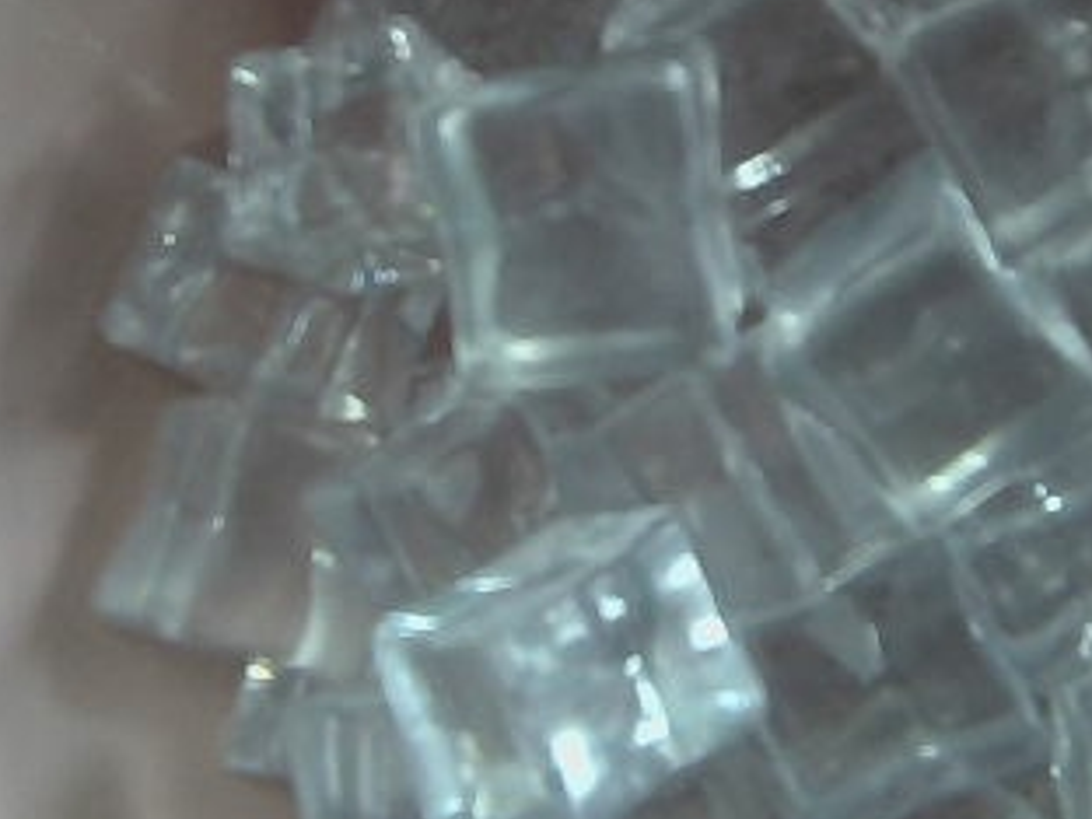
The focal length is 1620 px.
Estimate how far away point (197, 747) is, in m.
0.168
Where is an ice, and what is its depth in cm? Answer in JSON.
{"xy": [575, 673], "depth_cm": 14.3}
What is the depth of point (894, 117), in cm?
13.9
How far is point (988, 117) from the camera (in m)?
0.135
